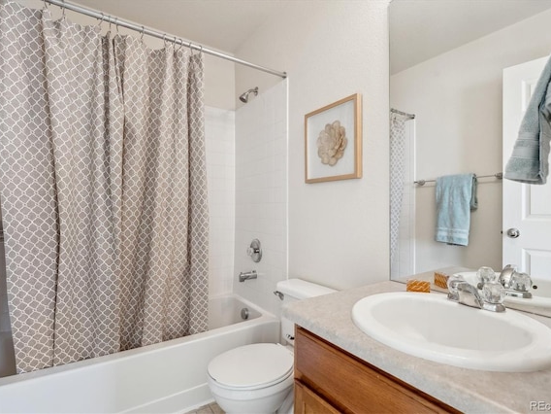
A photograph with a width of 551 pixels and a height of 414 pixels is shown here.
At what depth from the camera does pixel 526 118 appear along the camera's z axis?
30.7 inches

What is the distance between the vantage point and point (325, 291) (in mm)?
1405

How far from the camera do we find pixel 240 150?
94.4 inches

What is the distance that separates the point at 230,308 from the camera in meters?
2.36

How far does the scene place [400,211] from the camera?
117 centimetres

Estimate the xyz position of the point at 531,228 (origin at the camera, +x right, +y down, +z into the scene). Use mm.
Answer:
(724, 62, 792)

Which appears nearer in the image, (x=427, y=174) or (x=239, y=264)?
(x=427, y=174)

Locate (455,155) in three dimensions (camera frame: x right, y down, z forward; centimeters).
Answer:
(63, -18, 98)

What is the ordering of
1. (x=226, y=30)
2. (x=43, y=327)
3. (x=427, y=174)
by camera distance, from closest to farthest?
(x=427, y=174) → (x=43, y=327) → (x=226, y=30)

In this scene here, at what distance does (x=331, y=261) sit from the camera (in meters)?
1.47

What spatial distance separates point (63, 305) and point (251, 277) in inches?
44.1

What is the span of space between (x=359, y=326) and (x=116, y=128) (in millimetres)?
1381

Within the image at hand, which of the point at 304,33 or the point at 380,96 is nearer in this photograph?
the point at 380,96

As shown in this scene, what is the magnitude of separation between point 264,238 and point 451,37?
58.7 inches

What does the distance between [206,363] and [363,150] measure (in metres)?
1.34

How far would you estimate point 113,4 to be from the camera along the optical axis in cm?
186

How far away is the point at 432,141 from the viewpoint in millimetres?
1055

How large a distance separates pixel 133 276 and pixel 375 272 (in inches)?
49.9

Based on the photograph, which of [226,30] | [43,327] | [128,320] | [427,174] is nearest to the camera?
[427,174]

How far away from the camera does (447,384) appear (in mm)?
465

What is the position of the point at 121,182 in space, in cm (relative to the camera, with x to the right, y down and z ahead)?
(-76, -12, 144)

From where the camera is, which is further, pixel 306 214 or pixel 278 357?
pixel 306 214

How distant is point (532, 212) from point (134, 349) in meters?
1.68
